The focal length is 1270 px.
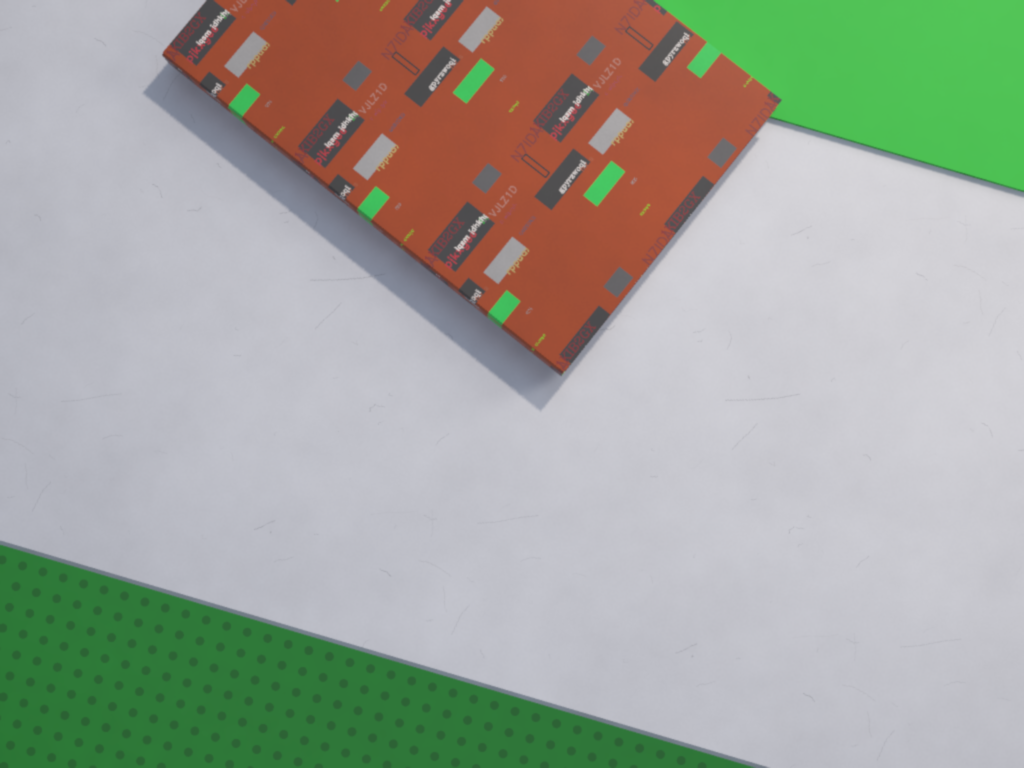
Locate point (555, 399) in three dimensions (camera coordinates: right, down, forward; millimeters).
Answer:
(19, 7, 539)

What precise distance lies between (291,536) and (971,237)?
1.041 feet

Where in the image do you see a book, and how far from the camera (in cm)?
[492, 135], 53.2 cm

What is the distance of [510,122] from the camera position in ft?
1.75

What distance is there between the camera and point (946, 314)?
54.1cm

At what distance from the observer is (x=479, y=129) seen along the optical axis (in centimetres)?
53.2

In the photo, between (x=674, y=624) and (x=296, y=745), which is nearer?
(x=674, y=624)

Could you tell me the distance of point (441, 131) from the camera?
53.2 centimetres

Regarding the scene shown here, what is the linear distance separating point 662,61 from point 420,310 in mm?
147

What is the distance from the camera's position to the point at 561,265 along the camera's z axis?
1.732 feet

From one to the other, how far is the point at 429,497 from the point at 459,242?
10.8 centimetres

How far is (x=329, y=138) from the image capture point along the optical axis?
53.2 cm

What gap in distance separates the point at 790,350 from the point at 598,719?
0.576 feet

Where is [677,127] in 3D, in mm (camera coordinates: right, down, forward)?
(70, -108, 532)

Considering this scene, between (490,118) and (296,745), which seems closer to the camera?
(490,118)

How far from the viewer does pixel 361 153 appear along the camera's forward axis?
532mm

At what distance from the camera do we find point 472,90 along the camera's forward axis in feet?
1.75
